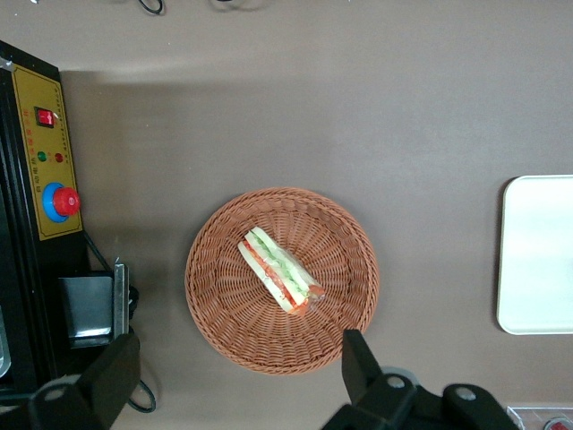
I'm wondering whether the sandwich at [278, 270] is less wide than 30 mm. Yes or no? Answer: no
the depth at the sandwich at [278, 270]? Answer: 477 mm
